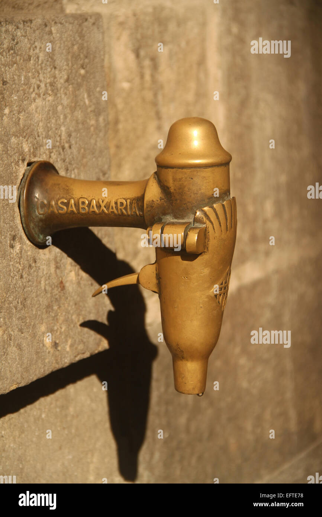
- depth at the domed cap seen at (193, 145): 521 millimetres
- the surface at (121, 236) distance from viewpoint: 708 millimetres
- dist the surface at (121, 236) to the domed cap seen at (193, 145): 199 millimetres
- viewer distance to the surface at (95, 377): 705 millimetres
